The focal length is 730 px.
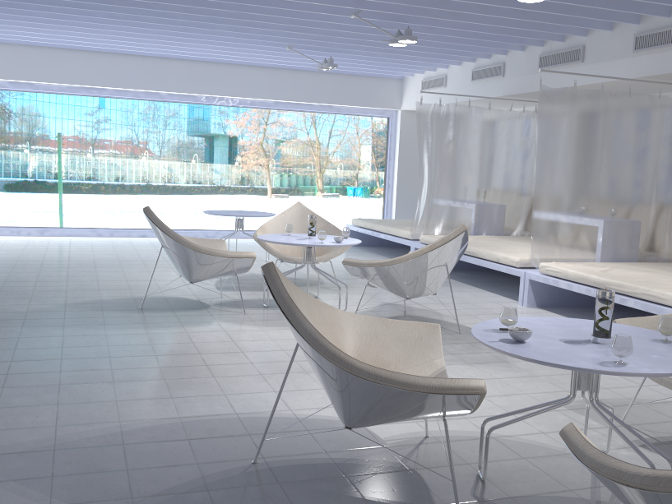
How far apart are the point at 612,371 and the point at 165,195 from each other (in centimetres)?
1028

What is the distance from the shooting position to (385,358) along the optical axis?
2968 mm

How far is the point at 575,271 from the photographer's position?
18.5 ft

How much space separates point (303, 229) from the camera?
6935 millimetres

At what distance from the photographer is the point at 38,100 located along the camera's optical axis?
10970 millimetres

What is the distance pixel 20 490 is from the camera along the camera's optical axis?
240cm

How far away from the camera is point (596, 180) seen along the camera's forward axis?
6.34 m

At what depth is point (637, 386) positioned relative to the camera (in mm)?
3967

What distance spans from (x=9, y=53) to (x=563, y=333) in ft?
28.2

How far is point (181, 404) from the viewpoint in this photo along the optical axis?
10.9 ft

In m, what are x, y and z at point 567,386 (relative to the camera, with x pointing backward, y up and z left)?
(-3.90, -0.72, -1.24)

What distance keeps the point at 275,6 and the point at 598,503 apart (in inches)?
199

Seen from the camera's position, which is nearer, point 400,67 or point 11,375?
point 11,375

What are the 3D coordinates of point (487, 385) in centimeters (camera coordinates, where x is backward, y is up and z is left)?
(-386, -70, -80)

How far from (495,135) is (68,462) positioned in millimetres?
6831

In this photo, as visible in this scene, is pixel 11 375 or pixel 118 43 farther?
pixel 118 43

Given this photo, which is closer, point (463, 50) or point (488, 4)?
point (488, 4)

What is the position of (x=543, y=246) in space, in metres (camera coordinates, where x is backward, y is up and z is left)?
(-6.21, 0.05, -1.76)

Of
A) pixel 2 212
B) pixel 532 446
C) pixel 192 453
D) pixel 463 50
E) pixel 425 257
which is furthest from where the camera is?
pixel 2 212

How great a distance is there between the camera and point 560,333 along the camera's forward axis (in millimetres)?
2714

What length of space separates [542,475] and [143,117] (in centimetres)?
1001

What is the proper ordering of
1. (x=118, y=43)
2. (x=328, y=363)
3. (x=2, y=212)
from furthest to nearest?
(x=2, y=212)
(x=118, y=43)
(x=328, y=363)

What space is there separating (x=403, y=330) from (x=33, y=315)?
120 inches
